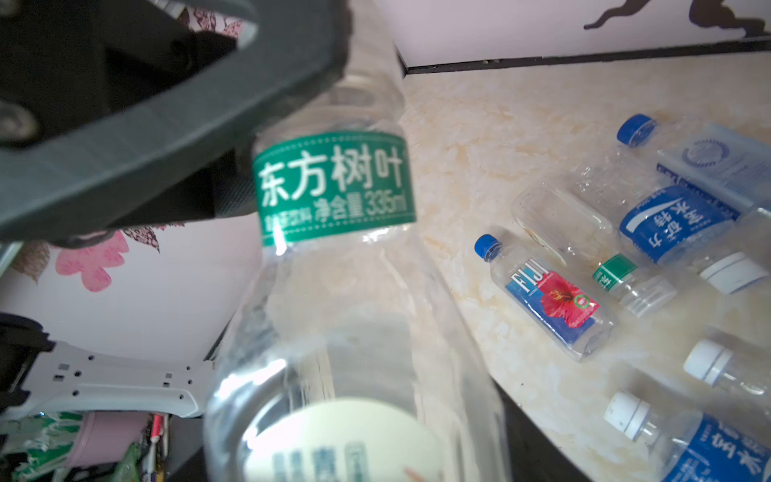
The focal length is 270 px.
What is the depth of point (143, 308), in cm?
62.9
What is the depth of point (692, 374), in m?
0.23
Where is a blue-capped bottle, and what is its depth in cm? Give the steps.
Pixel: (568, 313)
Edge pixels: (524, 309), (558, 273)
Size in pixels = sqrt((558 - 524)^2 + (309 - 273)^2) = 50 px
Actual size ≈ 5.1 cm
Depth = focal length * actual size / size in pixels = 270 * 5.1 / 50 = 27.5 cm
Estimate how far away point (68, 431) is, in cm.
59.4
